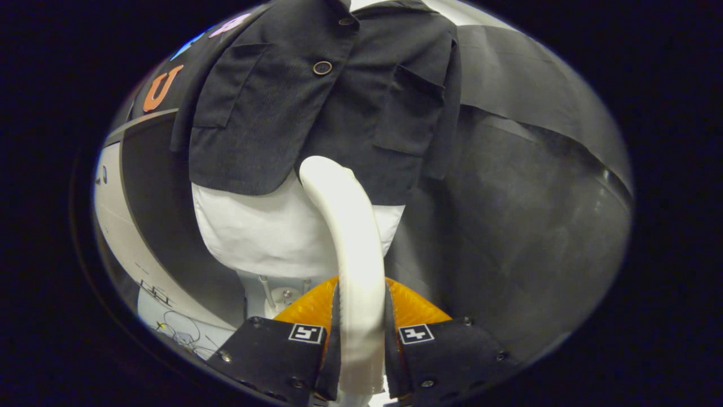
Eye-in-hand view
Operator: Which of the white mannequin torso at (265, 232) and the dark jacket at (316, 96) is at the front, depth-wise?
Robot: Should be the dark jacket.
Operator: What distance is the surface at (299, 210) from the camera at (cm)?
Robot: Its depth is about 21.9 cm.
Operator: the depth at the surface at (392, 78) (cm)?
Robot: Depth: 17.5 cm.
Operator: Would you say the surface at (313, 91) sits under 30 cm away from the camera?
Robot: yes
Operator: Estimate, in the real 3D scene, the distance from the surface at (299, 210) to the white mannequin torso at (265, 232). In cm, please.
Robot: 6.3 cm or so.
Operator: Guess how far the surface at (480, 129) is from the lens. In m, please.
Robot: Depth: 0.401 m.
